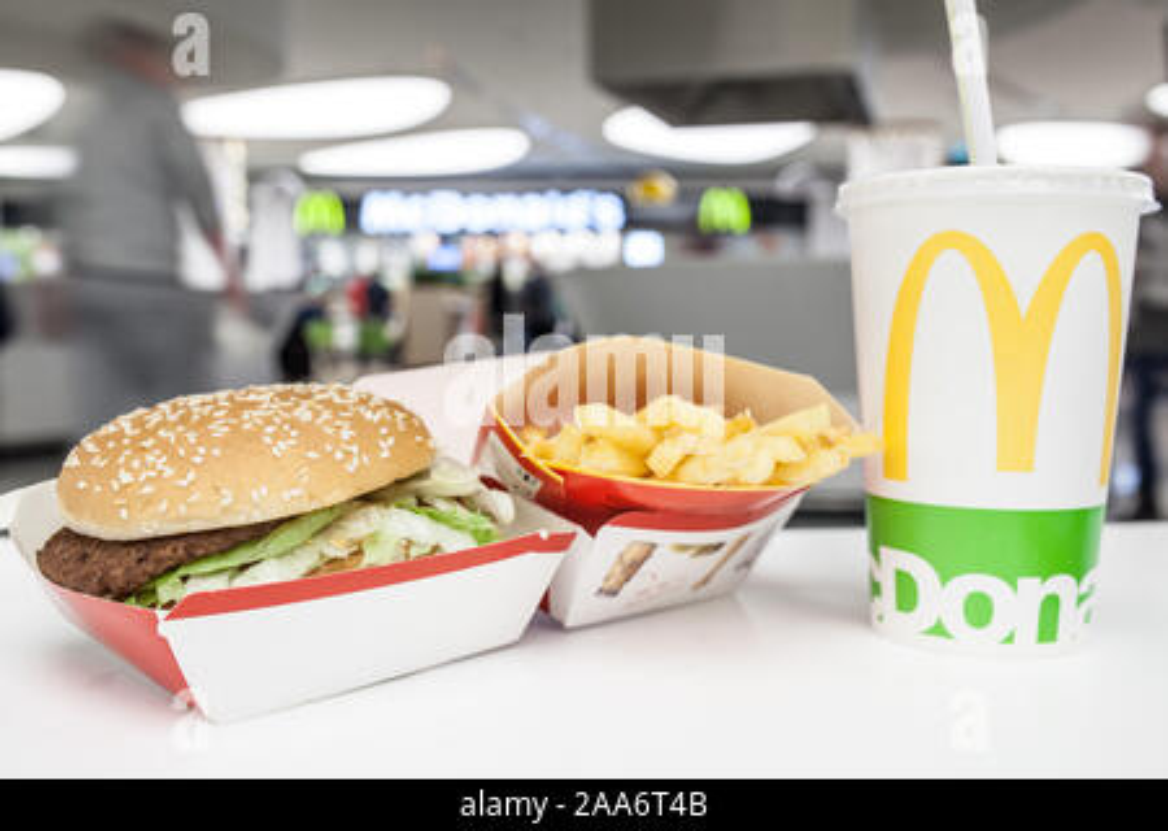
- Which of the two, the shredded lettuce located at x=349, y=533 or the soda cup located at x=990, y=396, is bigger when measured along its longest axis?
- Going with the soda cup.
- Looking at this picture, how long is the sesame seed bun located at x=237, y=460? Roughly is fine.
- Approximately 11 centimetres.
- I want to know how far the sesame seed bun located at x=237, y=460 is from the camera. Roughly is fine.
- It's roughly 45 centimetres from the lens.
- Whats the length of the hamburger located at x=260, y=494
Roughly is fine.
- 13 centimetres or so.
